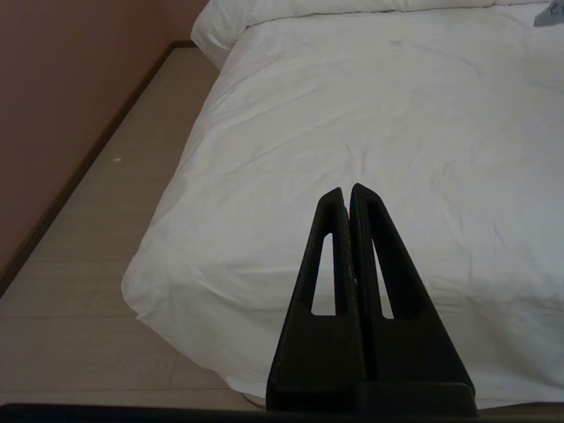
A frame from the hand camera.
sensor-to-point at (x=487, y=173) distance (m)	0.506
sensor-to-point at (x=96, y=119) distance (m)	1.701
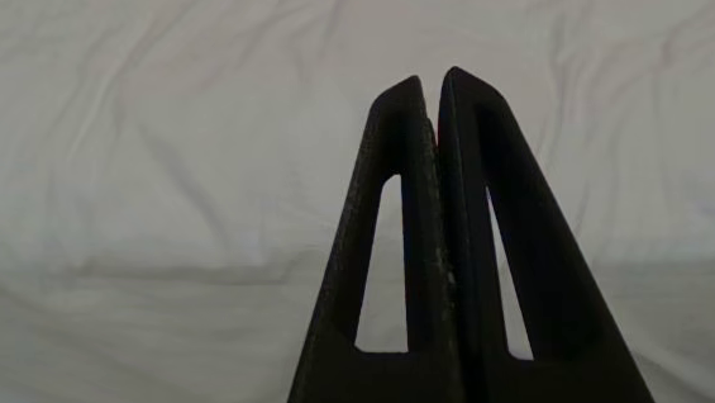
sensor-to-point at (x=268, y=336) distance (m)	0.495
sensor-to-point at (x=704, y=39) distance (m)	0.537
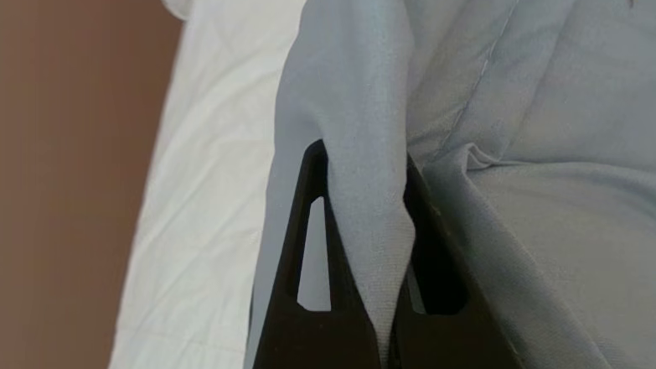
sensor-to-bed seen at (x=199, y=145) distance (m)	0.901
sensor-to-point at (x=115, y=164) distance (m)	1.784
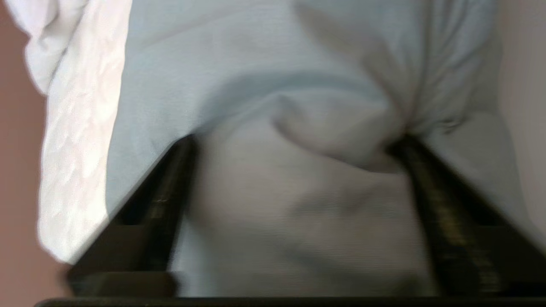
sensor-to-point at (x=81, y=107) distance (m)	0.976
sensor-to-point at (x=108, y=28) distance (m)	0.841
